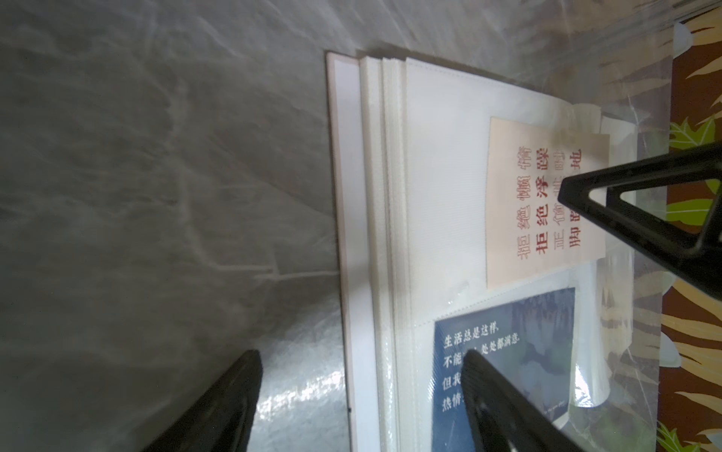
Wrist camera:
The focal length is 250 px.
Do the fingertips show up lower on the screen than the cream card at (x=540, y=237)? yes
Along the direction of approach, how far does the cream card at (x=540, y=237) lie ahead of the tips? 0.082 m
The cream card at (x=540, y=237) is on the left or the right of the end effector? right
